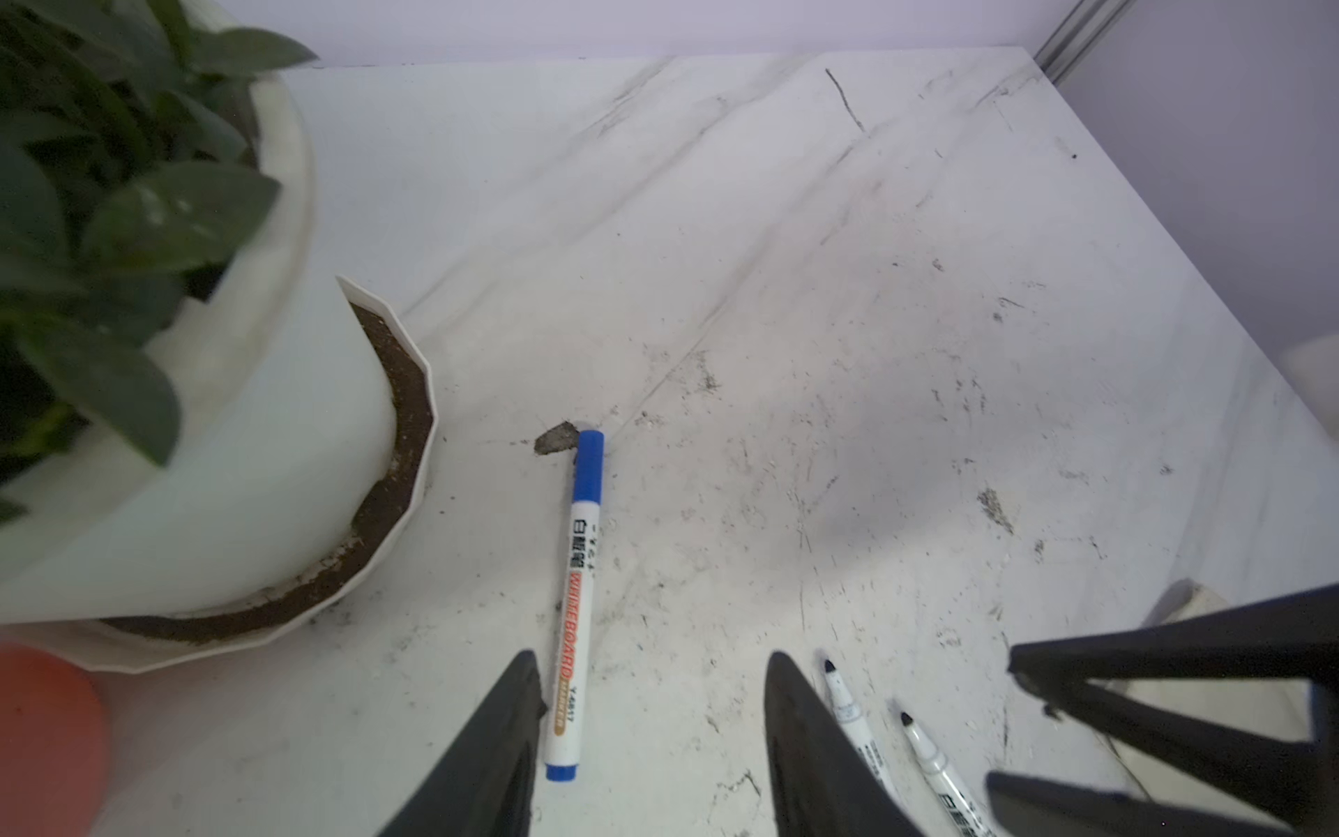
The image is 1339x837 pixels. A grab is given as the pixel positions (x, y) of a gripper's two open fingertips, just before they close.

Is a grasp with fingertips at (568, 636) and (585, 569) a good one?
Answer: No

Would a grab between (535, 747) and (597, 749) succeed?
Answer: No

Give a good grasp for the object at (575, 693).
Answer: [[540, 584], [616, 587]]

